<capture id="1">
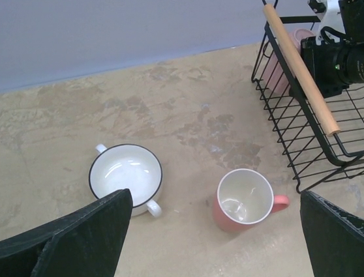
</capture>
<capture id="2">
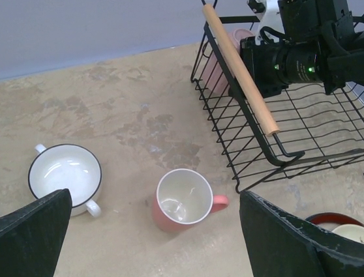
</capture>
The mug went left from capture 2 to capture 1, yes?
no
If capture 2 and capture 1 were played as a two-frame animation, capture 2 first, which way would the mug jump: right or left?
right
